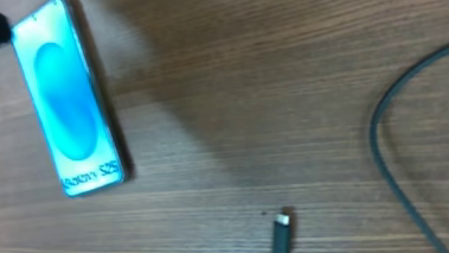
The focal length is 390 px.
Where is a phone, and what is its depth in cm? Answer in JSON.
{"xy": [72, 118], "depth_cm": 29.4}
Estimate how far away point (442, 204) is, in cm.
21.1
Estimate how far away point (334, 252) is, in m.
0.239
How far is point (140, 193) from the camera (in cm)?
29.1
